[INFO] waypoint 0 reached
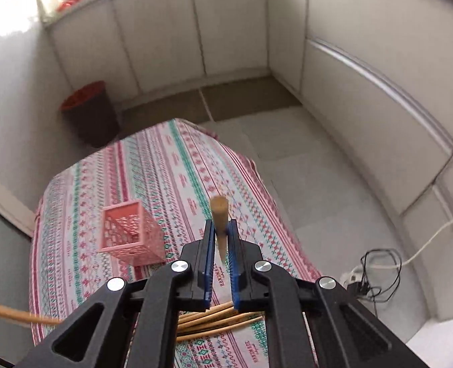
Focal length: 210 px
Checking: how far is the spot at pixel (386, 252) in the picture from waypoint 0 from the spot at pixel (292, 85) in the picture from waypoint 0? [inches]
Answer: Roughly 35.7 inches in a straight line.
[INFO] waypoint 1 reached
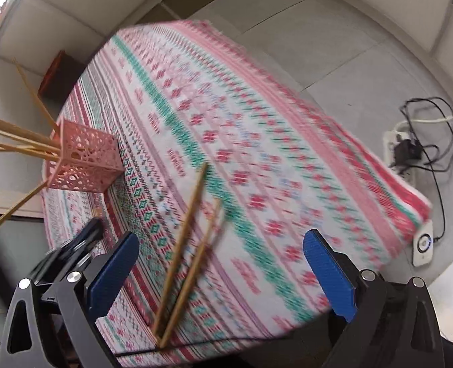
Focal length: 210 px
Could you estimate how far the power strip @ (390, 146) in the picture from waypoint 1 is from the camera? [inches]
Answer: That's 12.7 inches.
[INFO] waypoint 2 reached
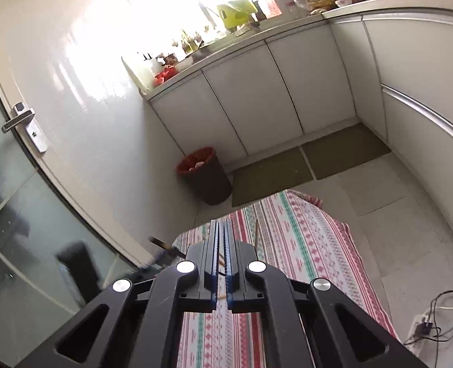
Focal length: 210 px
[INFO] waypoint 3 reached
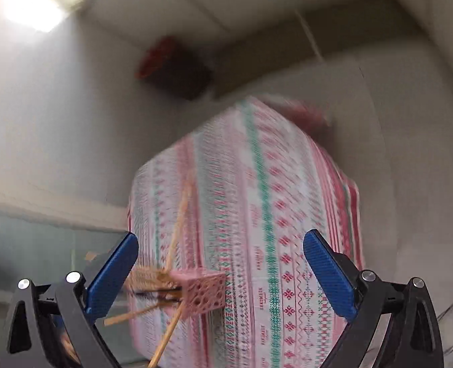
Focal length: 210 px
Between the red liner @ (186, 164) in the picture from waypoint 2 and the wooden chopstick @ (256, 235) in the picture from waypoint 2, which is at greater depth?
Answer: The red liner is more distant.
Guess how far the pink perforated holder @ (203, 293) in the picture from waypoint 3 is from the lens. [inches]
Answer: The depth is 12.1 inches.
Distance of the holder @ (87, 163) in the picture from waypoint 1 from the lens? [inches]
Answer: 8.3 inches from the camera.
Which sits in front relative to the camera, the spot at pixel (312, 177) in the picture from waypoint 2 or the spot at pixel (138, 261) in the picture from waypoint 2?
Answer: I'd say the spot at pixel (138, 261) in the picture from waypoint 2.
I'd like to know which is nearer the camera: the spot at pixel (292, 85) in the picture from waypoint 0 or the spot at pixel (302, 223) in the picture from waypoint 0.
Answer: That would be the spot at pixel (302, 223) in the picture from waypoint 0.
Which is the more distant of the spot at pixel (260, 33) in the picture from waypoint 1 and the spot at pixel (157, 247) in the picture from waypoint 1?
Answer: The more distant is the spot at pixel (260, 33) in the picture from waypoint 1.
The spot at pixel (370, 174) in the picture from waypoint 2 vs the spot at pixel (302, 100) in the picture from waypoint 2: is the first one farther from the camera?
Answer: Nope
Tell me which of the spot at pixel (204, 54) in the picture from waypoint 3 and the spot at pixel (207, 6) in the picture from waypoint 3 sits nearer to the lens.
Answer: the spot at pixel (207, 6) in the picture from waypoint 3
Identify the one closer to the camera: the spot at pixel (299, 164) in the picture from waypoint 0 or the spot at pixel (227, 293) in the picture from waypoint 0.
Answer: The spot at pixel (227, 293) in the picture from waypoint 0 is nearer.
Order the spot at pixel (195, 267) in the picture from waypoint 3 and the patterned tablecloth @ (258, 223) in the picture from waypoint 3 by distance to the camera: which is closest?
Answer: The nearer one is the patterned tablecloth @ (258, 223) in the picture from waypoint 3.
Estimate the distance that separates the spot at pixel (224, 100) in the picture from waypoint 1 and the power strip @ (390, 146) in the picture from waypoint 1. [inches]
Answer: It comes to 14.2 inches.
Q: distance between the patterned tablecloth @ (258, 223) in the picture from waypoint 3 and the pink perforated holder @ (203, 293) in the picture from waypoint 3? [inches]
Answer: The distance is about 5.9 inches.
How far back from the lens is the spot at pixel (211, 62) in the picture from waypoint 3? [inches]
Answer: About 38.7 inches.
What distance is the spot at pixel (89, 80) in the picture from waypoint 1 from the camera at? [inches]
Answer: Depth: 14.3 inches.
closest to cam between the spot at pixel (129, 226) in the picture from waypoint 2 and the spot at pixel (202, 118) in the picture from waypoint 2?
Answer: The spot at pixel (129, 226) in the picture from waypoint 2 is closer to the camera.
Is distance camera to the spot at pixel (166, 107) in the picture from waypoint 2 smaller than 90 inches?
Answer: Yep
